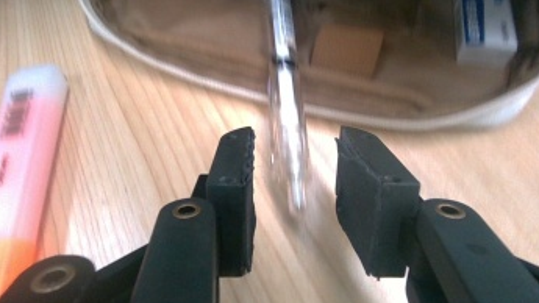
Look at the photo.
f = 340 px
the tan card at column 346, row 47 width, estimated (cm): 2.6
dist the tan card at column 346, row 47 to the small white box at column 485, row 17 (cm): 5.6
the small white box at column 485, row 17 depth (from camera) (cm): 13.5
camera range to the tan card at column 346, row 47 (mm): 143
